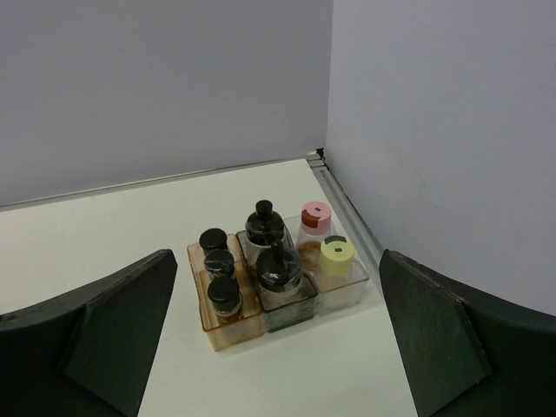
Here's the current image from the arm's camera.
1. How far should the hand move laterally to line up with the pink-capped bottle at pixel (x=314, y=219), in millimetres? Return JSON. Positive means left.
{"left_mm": -58}
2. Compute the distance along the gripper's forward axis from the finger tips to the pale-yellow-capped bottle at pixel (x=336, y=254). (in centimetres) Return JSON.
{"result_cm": 17.2}
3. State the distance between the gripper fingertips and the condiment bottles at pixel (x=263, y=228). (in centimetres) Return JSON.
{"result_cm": 35.1}
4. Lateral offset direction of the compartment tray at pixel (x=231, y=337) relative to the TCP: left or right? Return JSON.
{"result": "left"}
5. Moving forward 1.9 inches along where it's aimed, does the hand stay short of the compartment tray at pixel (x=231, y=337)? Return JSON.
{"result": true}
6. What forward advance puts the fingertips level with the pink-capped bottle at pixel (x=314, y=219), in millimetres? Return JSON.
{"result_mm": 241}
